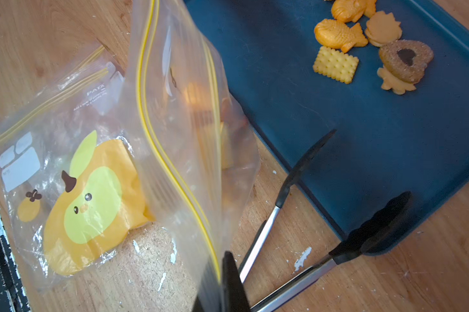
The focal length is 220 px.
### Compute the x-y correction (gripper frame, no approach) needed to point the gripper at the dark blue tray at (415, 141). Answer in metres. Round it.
0.22 metres to the right / 0.02 metres down

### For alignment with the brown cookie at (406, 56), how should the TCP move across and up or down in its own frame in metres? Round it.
0.21 metres to the right / 0.06 metres up

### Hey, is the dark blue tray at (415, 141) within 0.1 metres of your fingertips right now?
no

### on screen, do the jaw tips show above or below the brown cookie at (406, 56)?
below

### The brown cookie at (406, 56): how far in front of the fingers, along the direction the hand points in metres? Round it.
approx. 0.20 metres

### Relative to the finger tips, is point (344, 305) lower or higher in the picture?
lower

